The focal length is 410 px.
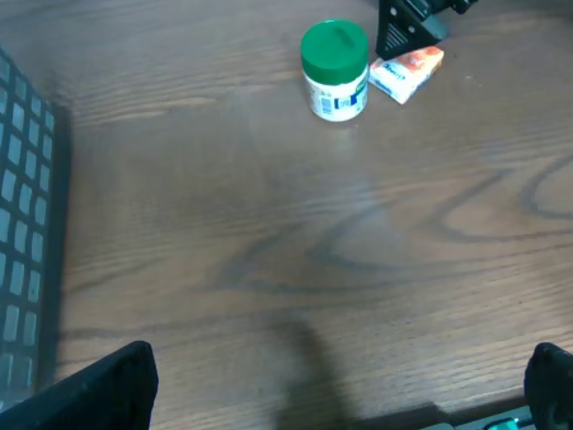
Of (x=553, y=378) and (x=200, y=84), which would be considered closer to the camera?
(x=553, y=378)

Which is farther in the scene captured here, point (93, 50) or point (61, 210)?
point (93, 50)

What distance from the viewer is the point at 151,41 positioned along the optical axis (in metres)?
0.552

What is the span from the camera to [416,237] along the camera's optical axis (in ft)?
1.273

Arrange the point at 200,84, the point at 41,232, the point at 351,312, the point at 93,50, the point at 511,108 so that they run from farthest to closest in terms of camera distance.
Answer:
the point at 93,50 → the point at 200,84 → the point at 511,108 → the point at 41,232 → the point at 351,312

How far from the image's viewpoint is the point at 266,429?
342 millimetres

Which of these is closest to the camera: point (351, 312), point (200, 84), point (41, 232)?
point (351, 312)

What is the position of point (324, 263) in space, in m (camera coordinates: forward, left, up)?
(0.392, -0.037, -0.047)

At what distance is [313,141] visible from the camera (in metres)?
0.451

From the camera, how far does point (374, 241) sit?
394 mm

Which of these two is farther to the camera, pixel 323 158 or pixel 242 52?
pixel 242 52

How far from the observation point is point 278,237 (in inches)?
16.17

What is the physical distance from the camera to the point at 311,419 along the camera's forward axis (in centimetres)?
33.9

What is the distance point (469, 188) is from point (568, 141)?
0.407ft

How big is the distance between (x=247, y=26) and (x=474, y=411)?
0.503 meters

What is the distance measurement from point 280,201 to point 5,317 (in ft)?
0.789

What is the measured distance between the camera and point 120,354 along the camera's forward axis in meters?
0.089

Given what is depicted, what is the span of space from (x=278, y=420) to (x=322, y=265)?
0.453ft

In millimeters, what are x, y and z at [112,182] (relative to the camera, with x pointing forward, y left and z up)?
(468, 184, 35)

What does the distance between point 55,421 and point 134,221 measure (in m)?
0.393

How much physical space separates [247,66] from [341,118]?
0.145 metres

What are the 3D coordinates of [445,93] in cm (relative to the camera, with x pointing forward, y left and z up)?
(45.1, -18.1, 13.8)

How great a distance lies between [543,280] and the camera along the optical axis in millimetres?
351
